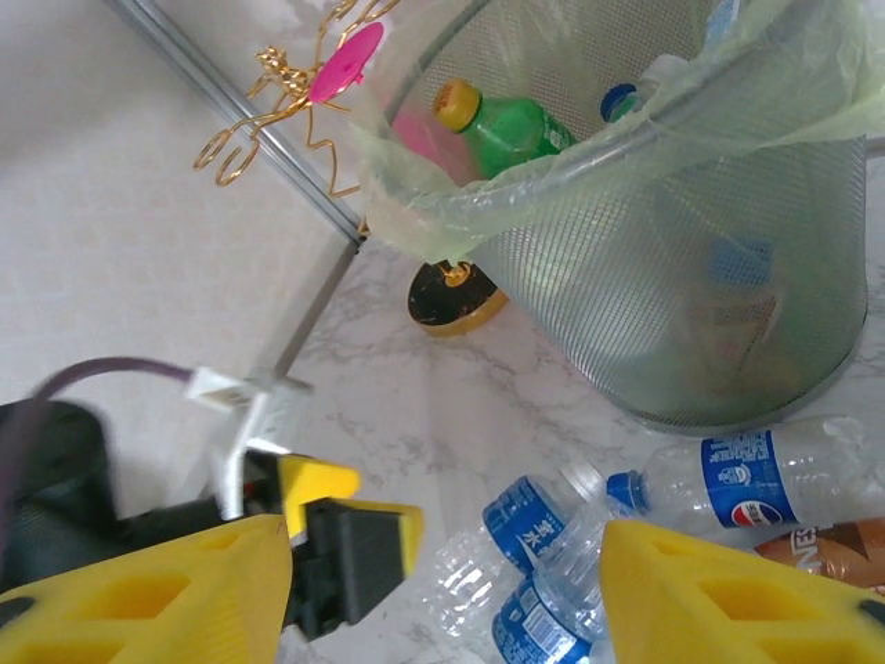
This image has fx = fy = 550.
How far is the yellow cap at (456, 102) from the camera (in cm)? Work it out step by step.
Real size ~ 2.9 cm
Opposite edges: (443, 123), (469, 84)
Size in the image = sqrt((469 - 443)**2 + (123 - 84)**2) = 47 px
Depth = focal length * real size / size in the image = 550 * 2.9 / 47 = 33.9 cm
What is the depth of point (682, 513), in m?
0.353
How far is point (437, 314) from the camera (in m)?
0.644
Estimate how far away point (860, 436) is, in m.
0.303
